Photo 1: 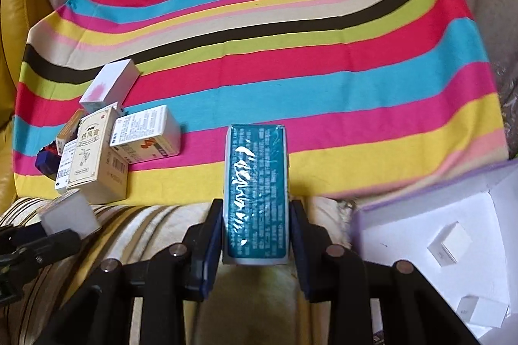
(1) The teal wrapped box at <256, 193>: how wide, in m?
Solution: 0.029 m.
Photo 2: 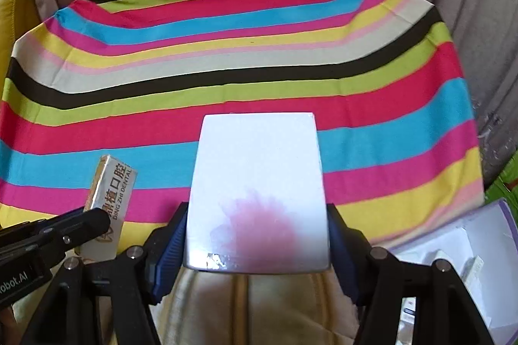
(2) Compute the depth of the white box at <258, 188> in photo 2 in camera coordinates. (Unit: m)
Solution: 0.104 m.
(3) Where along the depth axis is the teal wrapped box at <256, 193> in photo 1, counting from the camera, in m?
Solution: 0.105 m.
